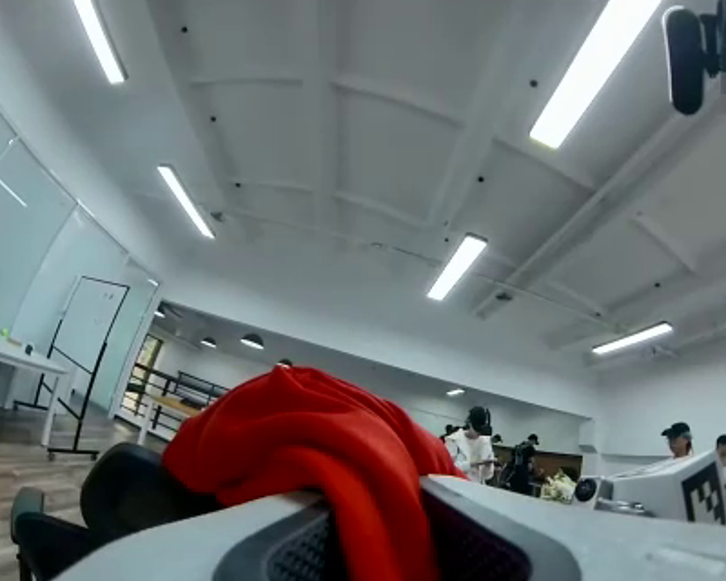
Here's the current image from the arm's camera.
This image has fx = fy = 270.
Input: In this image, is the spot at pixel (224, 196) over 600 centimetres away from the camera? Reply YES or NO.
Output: NO.
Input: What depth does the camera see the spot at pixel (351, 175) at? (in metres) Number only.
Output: 3.328
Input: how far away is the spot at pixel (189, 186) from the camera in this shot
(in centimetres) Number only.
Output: 366.7
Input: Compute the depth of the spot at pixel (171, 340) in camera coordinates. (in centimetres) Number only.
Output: 562.6
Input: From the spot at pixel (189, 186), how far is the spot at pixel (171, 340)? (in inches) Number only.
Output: 147.7
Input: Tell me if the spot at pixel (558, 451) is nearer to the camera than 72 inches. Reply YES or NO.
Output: NO.
